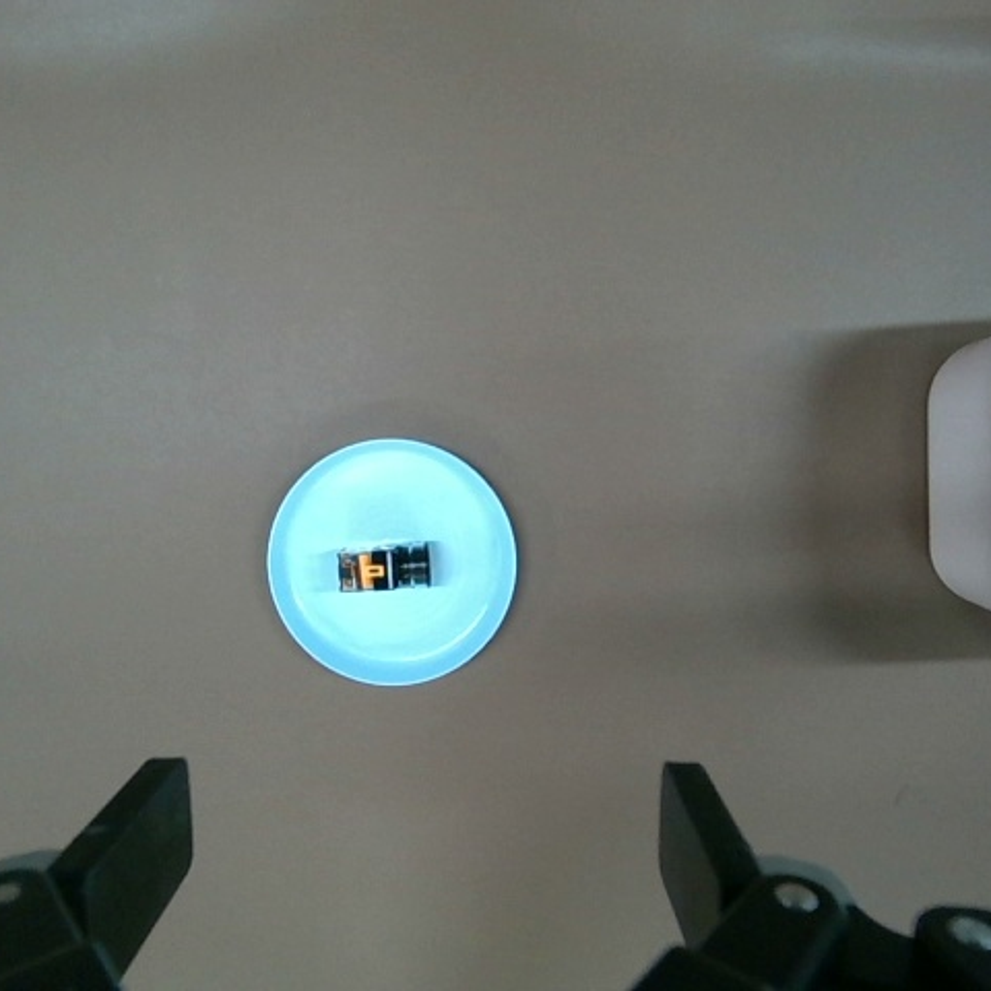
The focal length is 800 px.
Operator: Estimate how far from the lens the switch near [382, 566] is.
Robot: Around 57.8 cm.
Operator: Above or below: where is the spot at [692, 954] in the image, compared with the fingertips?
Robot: Below.
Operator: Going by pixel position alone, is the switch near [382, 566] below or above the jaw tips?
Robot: Above.
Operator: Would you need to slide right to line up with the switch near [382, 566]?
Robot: Nope
